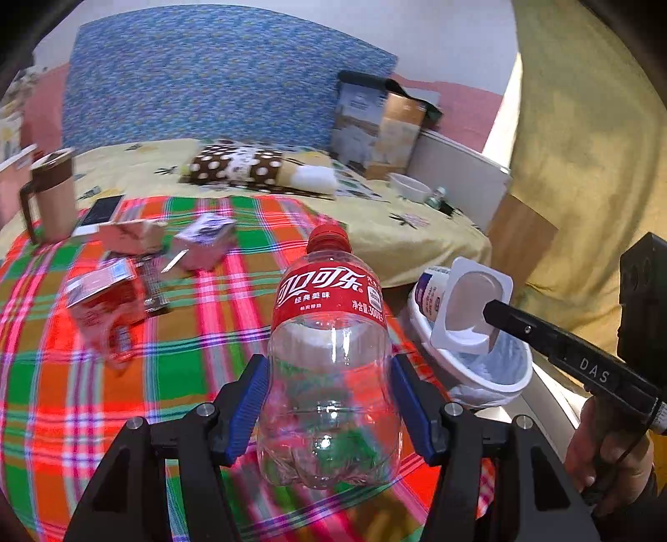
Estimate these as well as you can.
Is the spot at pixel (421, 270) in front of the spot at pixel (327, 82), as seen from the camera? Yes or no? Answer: Yes
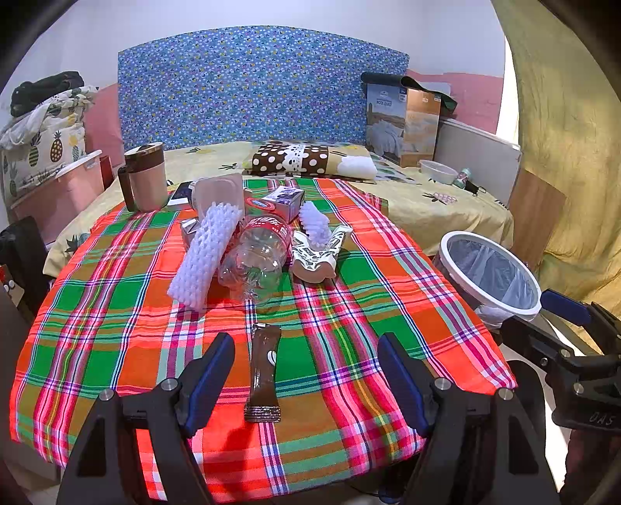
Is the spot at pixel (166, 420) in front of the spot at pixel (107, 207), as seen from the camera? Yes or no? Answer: Yes
